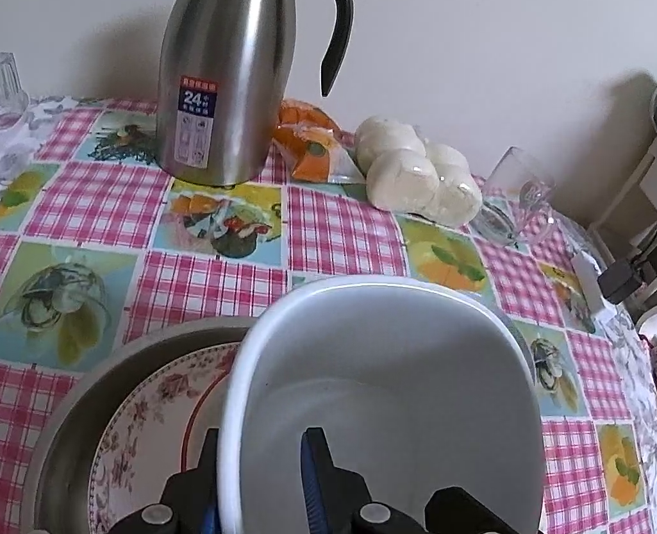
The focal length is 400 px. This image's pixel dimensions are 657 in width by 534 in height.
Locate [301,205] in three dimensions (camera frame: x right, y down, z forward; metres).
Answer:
(-0.027, -0.064, 0.408)

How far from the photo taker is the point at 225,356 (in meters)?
0.208

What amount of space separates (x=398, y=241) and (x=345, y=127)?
9.70 inches

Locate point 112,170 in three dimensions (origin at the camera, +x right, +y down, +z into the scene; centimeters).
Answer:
(-22.1, -11.1, 36.3)

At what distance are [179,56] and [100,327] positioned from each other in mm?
243

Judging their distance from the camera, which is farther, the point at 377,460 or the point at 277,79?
the point at 277,79

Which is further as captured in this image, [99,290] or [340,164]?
[340,164]

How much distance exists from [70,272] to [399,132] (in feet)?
1.245

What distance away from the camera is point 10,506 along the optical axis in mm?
143

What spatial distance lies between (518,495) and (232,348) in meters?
0.162

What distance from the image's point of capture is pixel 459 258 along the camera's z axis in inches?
17.37

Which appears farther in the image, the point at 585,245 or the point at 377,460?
the point at 585,245

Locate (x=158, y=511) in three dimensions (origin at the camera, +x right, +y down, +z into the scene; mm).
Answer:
(-35, 51, 65)

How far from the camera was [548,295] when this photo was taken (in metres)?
0.473

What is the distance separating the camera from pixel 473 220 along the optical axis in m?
0.508

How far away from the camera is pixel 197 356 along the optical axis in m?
0.198

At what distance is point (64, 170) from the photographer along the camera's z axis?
13.53 inches

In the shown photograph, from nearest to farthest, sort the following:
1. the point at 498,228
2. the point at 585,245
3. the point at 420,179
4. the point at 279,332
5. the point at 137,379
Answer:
the point at 279,332, the point at 137,379, the point at 420,179, the point at 498,228, the point at 585,245

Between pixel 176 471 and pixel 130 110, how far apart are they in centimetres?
45.9

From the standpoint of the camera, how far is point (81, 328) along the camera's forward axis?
0.790ft

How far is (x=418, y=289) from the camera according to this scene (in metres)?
0.130

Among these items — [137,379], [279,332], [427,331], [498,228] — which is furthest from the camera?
[498,228]

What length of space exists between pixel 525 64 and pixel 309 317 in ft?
2.031
